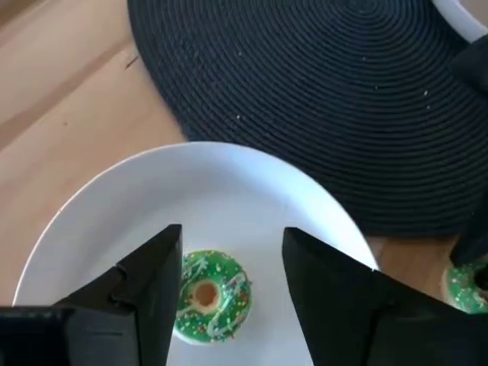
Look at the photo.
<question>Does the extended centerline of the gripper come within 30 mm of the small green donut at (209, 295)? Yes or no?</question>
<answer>no</answer>
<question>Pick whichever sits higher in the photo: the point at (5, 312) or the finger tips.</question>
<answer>The finger tips are higher in the photo.</answer>
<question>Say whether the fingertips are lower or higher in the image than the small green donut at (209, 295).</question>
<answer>The fingertips are higher in the image.</answer>
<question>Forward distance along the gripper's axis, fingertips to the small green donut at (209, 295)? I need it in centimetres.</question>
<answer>Something like 4.8 cm.</answer>
